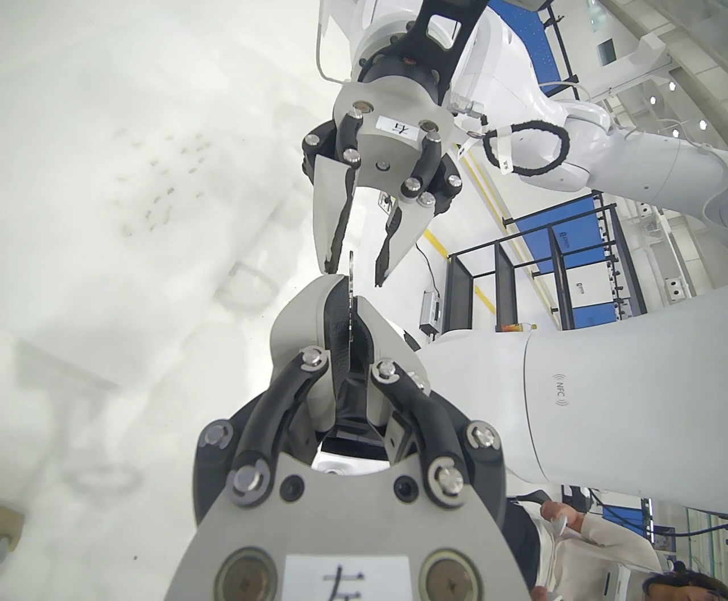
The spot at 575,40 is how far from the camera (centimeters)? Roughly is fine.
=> 307 centimeters.
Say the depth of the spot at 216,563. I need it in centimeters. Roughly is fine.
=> 5 centimeters.
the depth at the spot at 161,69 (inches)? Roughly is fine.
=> 9 inches.
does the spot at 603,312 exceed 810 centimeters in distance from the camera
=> No.
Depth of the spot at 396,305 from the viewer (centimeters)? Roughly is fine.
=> 162 centimeters.
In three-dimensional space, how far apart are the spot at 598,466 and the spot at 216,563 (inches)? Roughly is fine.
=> 17 inches.
